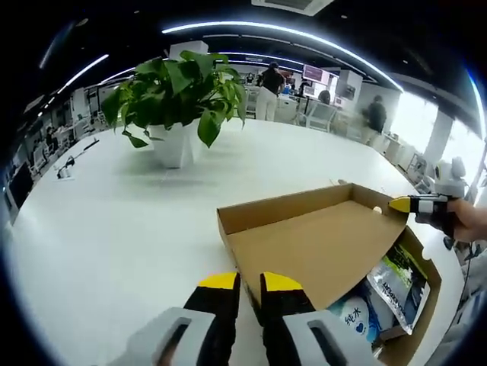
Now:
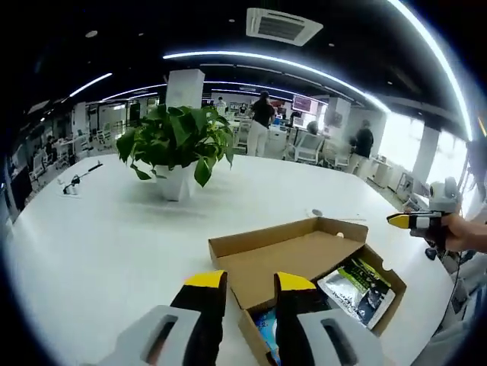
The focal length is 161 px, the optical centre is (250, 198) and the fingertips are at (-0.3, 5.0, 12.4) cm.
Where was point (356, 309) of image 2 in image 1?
[402, 308]
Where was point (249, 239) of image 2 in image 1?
[267, 208]
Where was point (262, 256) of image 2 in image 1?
[284, 232]
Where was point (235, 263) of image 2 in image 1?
[250, 241]
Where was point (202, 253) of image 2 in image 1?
[209, 231]
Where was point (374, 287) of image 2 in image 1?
[416, 279]
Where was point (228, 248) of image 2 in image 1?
[241, 221]
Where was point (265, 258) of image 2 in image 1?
[287, 235]
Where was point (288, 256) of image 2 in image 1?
[316, 233]
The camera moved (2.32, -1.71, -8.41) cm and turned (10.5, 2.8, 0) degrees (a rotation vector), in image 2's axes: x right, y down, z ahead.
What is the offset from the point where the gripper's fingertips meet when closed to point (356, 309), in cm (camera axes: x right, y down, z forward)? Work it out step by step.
Match in image 1: (402, 308)
Lens distortion: too large to triangulate
Depth ≈ 16.1 cm
Right of the camera ≈ 16.3 cm
Down from the camera ≈ 17.0 cm
Offset = (right, down, depth) − fingertips = (16.3, 17.0, 16.1) − (-0.3, 5.0, 12.4) = (16.6, 12.0, 3.7) cm
If I closed now, would that point be between the fingertips? no
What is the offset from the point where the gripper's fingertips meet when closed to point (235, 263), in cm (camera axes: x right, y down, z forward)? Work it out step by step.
Match in image 1: (250, 241)
Lens distortion: too large to triangulate
Depth ≈ 27.1 cm
Right of the camera ≈ -2.8 cm
Down from the camera ≈ 11.6 cm
Offset = (right, down, depth) − fingertips = (-2.8, 11.6, 27.1) − (-0.3, 5.0, 12.4) = (-2.5, 6.6, 14.7) cm
If I closed now, would that point be between the fingertips? no
